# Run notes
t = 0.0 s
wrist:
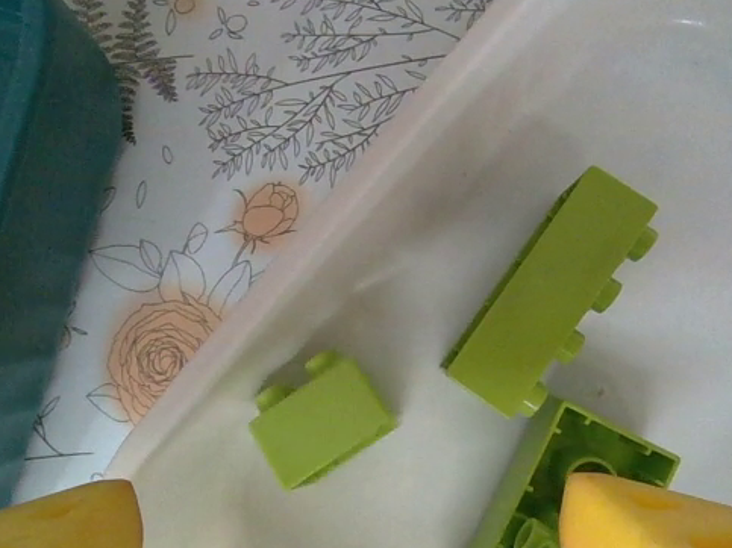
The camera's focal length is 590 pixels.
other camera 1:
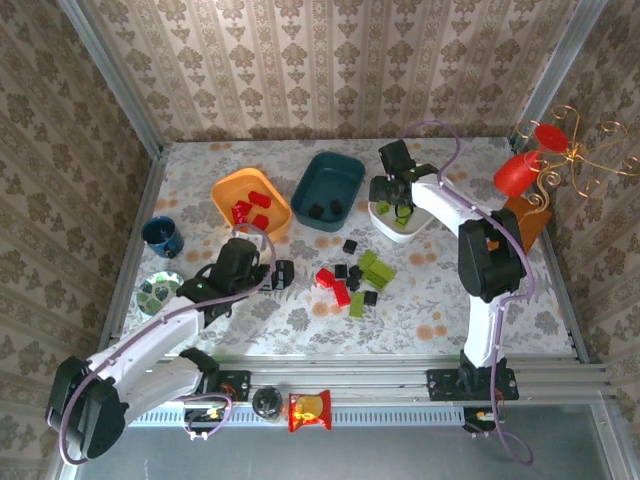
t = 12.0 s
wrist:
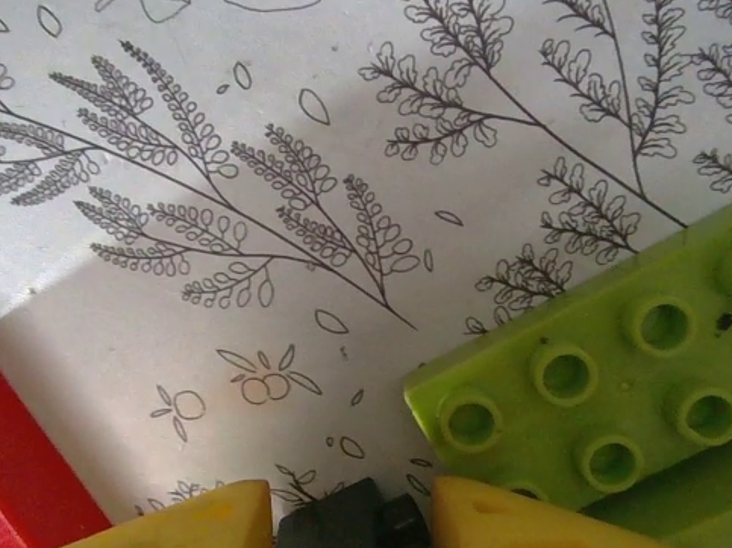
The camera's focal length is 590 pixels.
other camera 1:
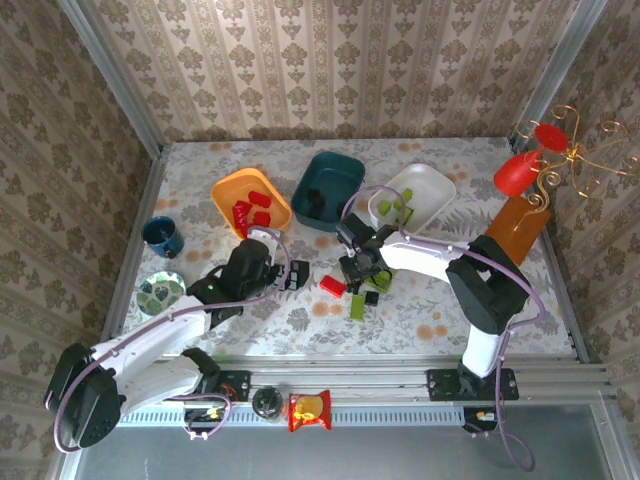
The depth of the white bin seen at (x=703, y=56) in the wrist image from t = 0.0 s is 0.177 m.
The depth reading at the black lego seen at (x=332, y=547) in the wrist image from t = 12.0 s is 0.090 m.
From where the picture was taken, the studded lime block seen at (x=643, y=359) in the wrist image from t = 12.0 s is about 0.093 m away.
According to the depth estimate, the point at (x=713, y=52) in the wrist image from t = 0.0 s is 0.177 m from the camera.
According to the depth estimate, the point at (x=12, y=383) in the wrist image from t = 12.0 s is 0.107 m from the camera.
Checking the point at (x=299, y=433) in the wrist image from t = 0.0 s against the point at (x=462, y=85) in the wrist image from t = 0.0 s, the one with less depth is the point at (x=462, y=85) in the wrist image from t = 0.0 s.
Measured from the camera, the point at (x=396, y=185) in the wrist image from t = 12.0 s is 0.101 m away.
